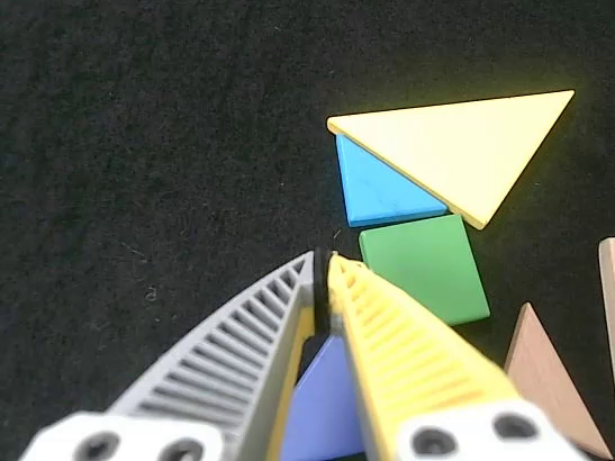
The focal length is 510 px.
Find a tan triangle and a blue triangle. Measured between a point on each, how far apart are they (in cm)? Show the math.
Tan triangle: pixel (551, 377), depth ≈ 15.6 cm
Blue triangle: pixel (378, 192), depth ≈ 17.8 cm
Difference across the image ≈ 7.5 cm
Depth difference = 17.8 - 15.6 = 2.2 cm
Straight-line distance = √(difference across the image² + depth difference²) = √(7.5² + 2.2²) = 7.8 cm
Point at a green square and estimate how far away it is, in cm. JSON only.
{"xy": [425, 268], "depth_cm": 16.7}
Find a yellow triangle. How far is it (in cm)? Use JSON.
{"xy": [455, 146], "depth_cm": 18.6}
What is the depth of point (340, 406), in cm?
14.8
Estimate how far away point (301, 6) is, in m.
0.220
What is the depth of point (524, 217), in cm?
18.5
